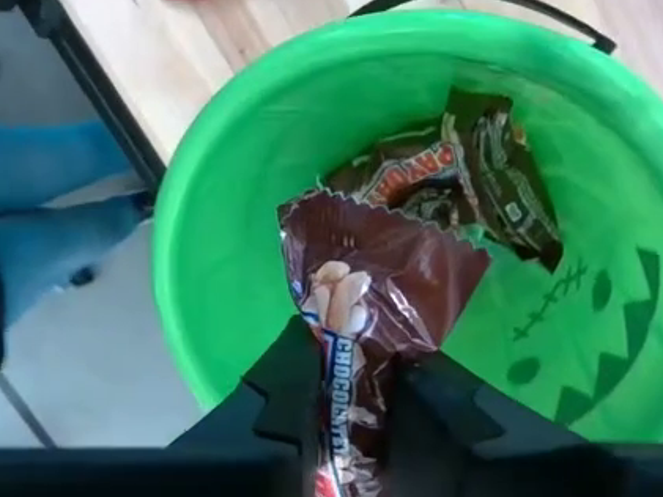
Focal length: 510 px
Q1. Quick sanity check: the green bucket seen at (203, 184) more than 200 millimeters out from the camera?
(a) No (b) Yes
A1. (a)

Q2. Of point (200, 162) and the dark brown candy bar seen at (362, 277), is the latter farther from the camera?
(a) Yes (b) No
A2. (b)

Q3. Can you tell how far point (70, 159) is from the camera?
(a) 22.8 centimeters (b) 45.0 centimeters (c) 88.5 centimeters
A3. (c)

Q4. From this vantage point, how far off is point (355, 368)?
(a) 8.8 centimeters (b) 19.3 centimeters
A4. (a)

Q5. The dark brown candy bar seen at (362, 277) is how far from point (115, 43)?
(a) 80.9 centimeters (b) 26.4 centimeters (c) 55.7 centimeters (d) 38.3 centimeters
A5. (b)

